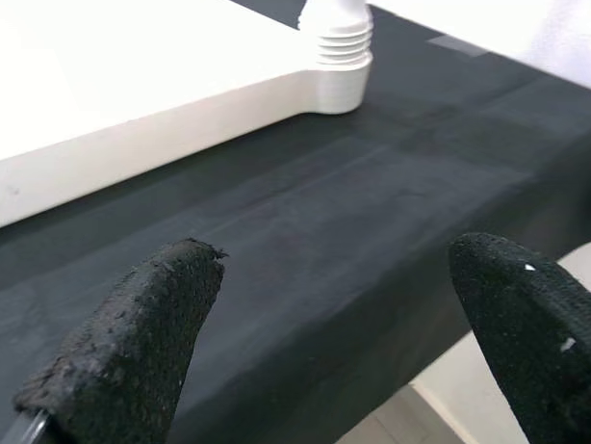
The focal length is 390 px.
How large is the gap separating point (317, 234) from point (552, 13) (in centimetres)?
33.3

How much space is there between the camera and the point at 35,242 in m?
0.206

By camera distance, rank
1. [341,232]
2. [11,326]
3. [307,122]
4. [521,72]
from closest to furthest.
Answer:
1. [11,326]
2. [341,232]
3. [307,122]
4. [521,72]

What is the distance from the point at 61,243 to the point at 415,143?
23.7cm

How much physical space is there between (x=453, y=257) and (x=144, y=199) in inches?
7.29

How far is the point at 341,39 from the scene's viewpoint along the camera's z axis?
27.4 cm

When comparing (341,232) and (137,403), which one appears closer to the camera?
(137,403)

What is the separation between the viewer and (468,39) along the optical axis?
1.398ft

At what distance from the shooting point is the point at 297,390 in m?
0.178

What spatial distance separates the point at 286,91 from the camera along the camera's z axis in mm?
286

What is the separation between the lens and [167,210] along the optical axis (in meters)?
0.225

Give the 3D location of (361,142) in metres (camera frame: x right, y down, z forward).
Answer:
(0.049, -0.059, 0.285)

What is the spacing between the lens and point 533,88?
1.194 ft

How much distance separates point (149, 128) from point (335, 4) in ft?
0.486

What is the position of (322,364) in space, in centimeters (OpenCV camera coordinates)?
(1.3, 6.7, 18.4)

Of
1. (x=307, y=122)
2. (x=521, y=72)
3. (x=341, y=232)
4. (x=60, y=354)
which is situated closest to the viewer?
(x=60, y=354)

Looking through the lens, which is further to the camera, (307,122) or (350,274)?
(307,122)

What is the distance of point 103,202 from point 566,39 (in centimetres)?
41.8

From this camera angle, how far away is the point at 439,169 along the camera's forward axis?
0.265 metres

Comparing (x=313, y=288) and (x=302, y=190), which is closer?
(x=313, y=288)

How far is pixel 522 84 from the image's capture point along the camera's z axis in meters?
0.369

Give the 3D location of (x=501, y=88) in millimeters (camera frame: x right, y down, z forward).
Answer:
(196, -127, 363)

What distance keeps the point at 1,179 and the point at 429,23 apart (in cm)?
44.8
